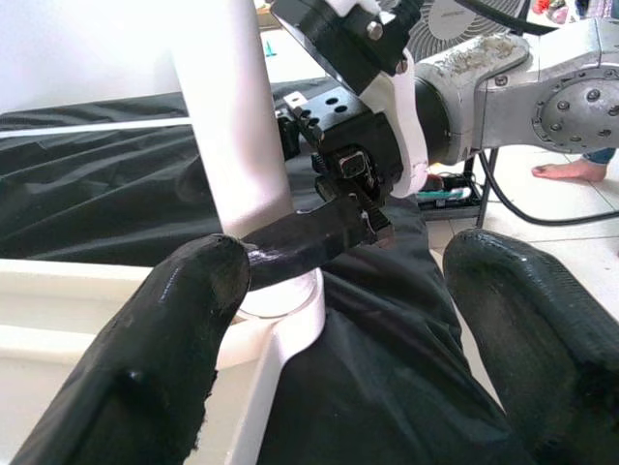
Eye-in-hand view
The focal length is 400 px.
Is the spot at (x=293, y=124) at less than 20 inches from the camera? True or false?
Answer: True.
Is the spot at (x=257, y=116) at less than 10 inches from the camera? True or false?
Answer: True.
Is the spot at (x=408, y=169) at less than 10 inches from the camera? True or false?
Answer: True.
Is the spot at (x=281, y=154) at less than 6 inches from the camera? True or false?
Answer: False.
Is the spot at (x=404, y=54) at less than 13 inches from the camera? True or false?
Answer: True.
Is the spot at (x=405, y=287) at less than 7 inches from the camera? True or false?
Answer: False.
Let me know the depth of the spot at (x=287, y=317). Report lengths in inches.
Answer: Its depth is about 9.5 inches.
dist the spot at (x=408, y=169) to the spot at (x=257, y=116) in inches?
Answer: Roughly 3.0 inches.
